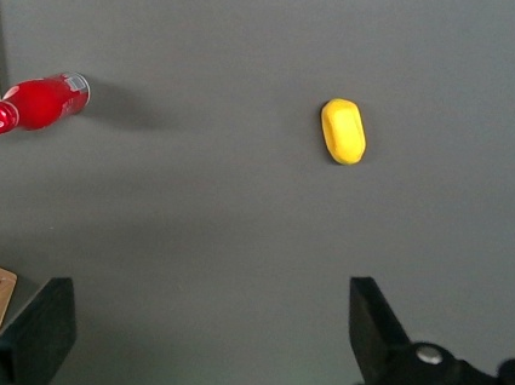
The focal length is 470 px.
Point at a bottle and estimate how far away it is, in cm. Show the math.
Position in the image: (34, 104)
Endpoints: (28, 81), (39, 127)
Size in pixels = √((39 − 28)² + (127 − 81)²) = 47 px
Real size ≈ 4.9 cm
Distance = focal length × real size / size in pixels = 470 × 4.9 / 47 = 49.0 cm
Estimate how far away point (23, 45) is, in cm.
57.3
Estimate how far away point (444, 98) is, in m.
0.59
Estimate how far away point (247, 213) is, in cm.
61.7
